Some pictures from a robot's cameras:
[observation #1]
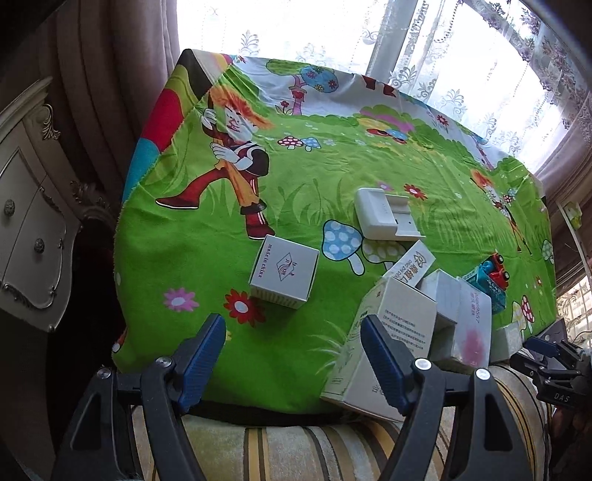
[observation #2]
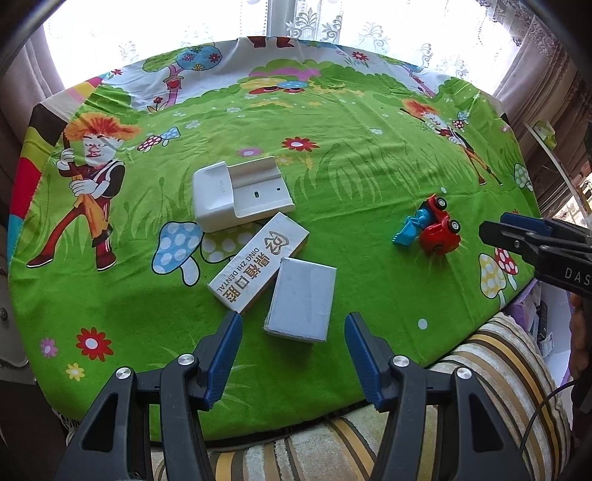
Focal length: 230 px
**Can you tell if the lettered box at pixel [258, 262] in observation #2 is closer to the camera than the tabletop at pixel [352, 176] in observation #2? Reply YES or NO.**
YES

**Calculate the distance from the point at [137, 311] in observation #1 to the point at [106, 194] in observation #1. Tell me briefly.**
Around 51 cm.

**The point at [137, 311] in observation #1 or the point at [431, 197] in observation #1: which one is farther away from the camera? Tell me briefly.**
The point at [431, 197] in observation #1 is farther.

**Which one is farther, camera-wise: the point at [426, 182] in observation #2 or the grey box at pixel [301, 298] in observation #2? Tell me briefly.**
The farther one is the point at [426, 182] in observation #2.

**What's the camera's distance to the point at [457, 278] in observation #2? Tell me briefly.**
About 19 cm.

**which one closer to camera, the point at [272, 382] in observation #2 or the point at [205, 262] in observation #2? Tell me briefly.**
Looks like the point at [272, 382] in observation #2.

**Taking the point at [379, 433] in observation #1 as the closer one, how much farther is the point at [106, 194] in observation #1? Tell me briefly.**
The point at [106, 194] in observation #1 is farther by 31 cm.

